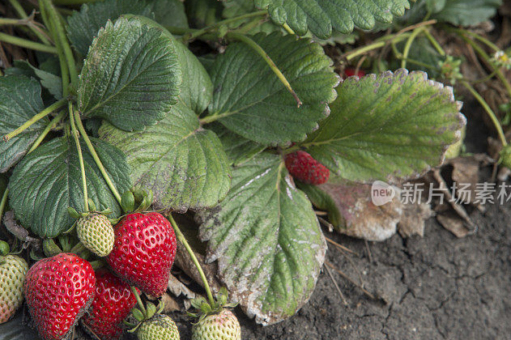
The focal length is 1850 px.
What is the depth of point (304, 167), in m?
0.890
